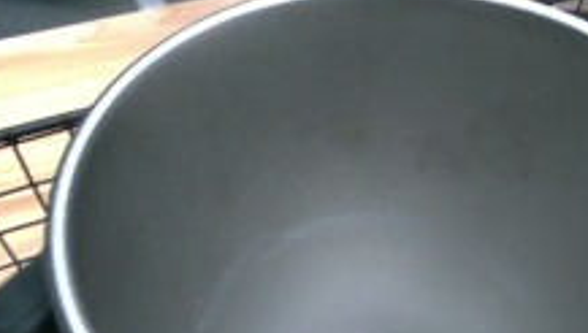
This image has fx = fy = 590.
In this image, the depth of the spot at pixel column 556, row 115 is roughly 9.8 cm.
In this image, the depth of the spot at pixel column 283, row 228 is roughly 12.3 cm.
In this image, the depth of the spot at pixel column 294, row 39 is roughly 9.2 cm.
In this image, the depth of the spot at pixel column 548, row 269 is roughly 10.6 cm.
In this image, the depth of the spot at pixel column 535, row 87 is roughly 10.0 cm.
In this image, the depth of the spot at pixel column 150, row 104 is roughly 8.2 cm.
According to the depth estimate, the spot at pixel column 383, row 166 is 12.1 cm from the camera.
